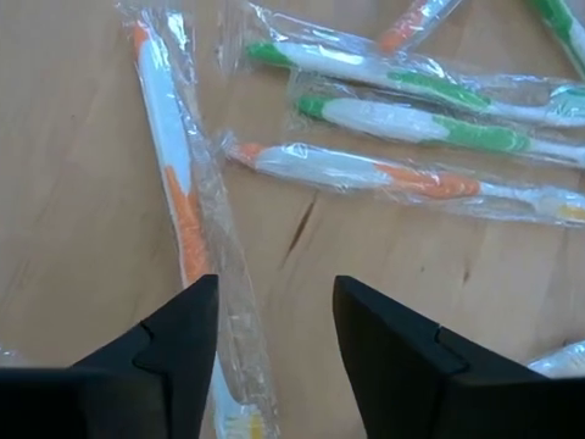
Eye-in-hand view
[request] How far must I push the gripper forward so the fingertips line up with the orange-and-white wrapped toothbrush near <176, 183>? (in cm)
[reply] 5.2 centimetres
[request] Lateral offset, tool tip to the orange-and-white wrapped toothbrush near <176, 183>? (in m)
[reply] Left 0.034 metres
